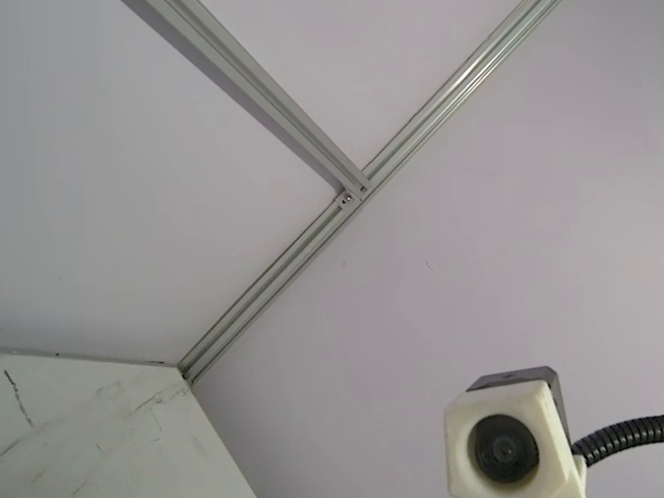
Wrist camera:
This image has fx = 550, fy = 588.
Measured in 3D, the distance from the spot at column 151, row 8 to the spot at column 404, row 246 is eighteen inches.
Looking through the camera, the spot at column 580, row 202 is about twenty-nine inches away.
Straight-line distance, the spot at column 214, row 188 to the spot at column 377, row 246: eleven inches.
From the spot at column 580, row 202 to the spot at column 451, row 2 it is twelve inches.
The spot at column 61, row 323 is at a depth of twenty-eight inches.
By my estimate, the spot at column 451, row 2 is twenty-eight inches from the camera.
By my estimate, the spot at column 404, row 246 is thirty-three inches from the camera.
